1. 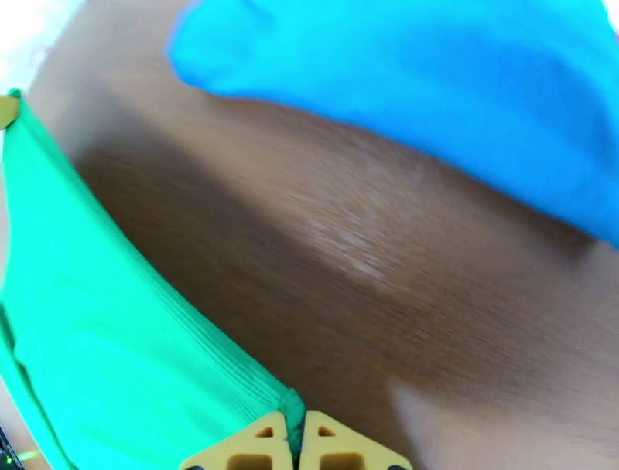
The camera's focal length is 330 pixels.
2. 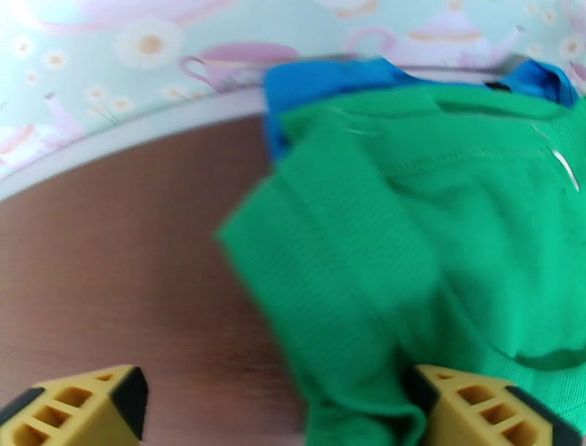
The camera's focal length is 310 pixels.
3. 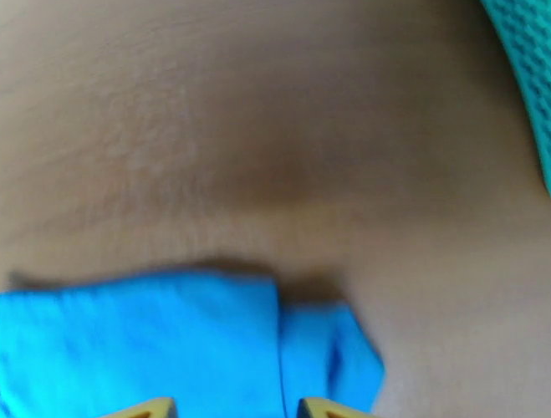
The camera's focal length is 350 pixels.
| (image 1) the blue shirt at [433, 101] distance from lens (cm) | 10.1 |
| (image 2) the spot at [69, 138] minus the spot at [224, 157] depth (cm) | 2.5 |
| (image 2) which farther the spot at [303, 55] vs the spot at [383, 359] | spot at [303, 55] |
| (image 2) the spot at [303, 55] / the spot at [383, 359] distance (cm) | 15.6 |
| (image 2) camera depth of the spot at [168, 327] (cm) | 13.2 |
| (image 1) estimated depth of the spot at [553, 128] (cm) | 8.1 |
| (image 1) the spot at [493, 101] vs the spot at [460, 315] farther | spot at [460, 315] |
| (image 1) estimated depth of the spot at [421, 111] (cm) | 10.4 |
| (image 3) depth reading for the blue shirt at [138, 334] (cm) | 14.6 |
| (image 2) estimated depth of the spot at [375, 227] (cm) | 8.2 |
